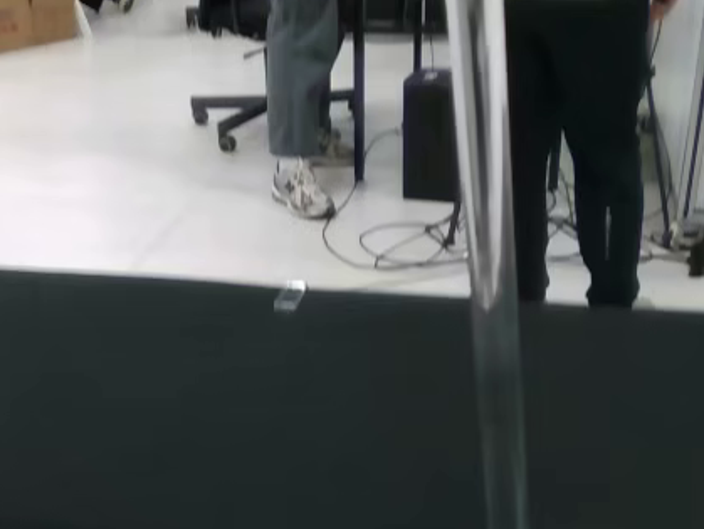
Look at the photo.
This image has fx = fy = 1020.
| camera proximity the spot at (192, 293) vs the spot at (689, 237) | the spot at (192, 293) |
| closest to lens, the spot at (615, 358) or the spot at (73, 19) | the spot at (615, 358) |
| true distance the spot at (76, 167) to the spot at (73, 19) | 225 cm |
